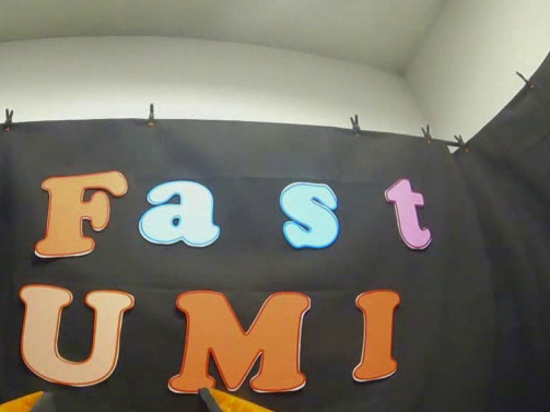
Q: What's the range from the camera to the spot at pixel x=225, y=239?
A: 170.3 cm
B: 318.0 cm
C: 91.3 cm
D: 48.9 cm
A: C
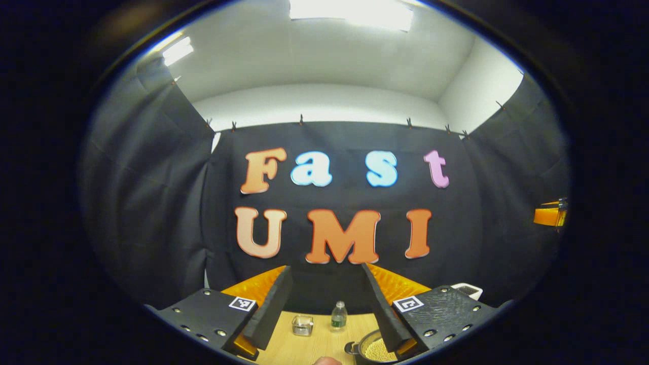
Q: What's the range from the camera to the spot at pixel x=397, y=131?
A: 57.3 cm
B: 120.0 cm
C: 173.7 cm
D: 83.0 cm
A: D
